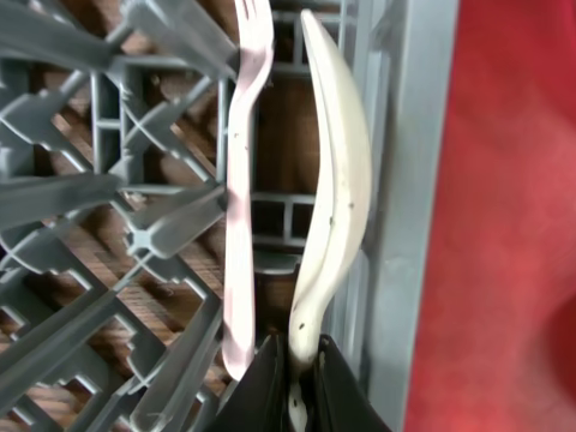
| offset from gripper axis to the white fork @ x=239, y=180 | Left by 2.2cm, then up by 2.2cm. |
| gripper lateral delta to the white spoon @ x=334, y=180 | Right by 0.8cm. |
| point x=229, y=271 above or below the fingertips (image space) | Above. |
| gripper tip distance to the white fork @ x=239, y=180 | 6.9cm. |
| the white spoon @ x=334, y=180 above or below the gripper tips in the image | Above. |
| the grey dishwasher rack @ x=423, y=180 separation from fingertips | 5.1cm. |
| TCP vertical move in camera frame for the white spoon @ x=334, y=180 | Up. |
